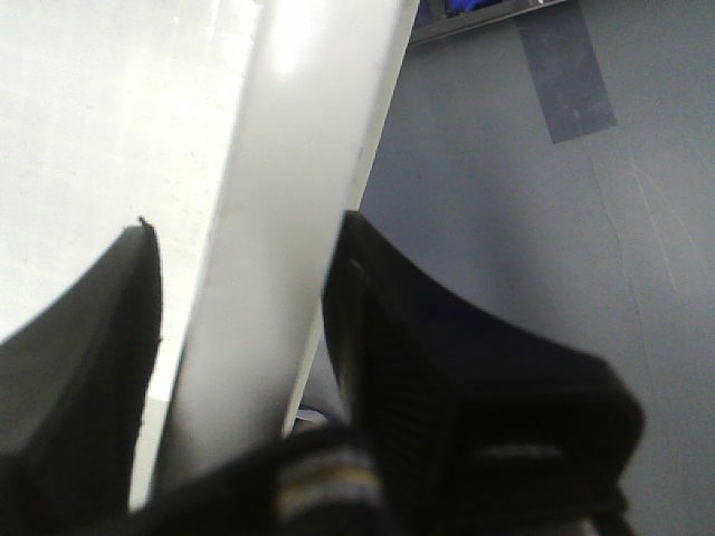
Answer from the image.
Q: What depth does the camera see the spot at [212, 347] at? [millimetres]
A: approx. 92 mm
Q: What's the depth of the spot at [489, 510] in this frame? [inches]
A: approx. 2.5 in
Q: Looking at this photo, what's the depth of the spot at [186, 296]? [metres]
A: approx. 0.285 m
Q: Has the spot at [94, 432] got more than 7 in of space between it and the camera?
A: no
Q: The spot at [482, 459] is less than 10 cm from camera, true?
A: yes
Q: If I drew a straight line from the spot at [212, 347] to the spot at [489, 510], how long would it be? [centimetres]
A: approx. 5.1 cm
